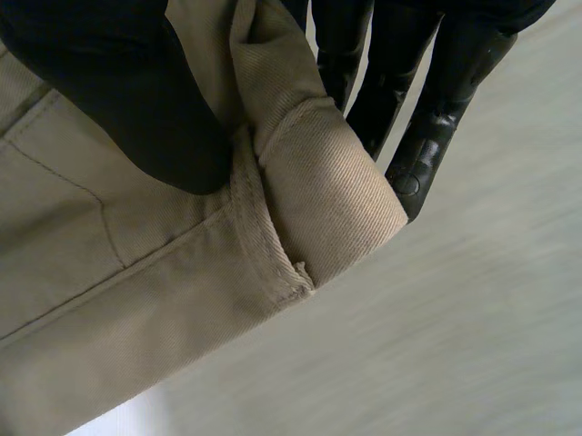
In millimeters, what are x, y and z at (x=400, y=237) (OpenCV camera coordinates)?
(167, 33, 530)

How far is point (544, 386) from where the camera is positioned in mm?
468

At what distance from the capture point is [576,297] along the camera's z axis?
0.477 meters

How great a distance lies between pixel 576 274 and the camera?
1.579 ft

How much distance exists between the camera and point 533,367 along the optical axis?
0.474 meters

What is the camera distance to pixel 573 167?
502 millimetres

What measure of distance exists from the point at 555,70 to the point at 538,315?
35.9 cm

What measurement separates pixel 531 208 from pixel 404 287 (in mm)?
212

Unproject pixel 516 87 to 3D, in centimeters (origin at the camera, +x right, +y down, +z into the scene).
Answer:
(34.2, -19.1, 53.1)

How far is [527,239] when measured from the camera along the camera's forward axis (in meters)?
0.499

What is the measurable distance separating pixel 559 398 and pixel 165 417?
0.542 meters

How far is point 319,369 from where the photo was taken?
524 mm

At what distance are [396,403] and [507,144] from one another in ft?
1.336

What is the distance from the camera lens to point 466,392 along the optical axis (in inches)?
19.07
